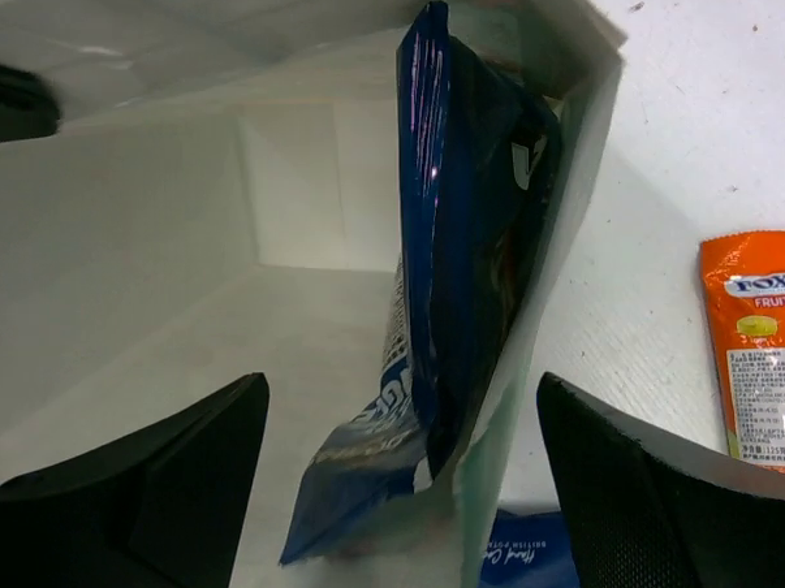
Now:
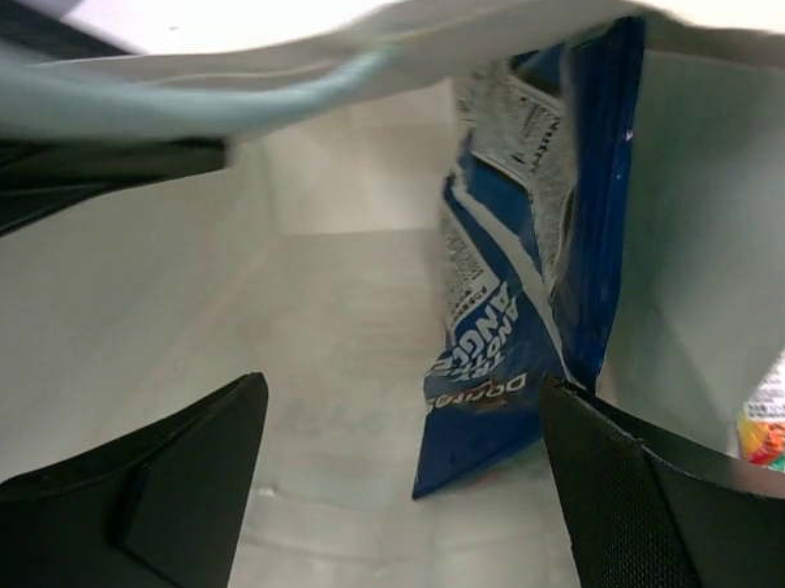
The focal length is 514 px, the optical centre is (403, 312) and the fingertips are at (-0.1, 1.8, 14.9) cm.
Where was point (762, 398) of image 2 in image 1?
[757, 439]
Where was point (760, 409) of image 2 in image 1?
[755, 450]
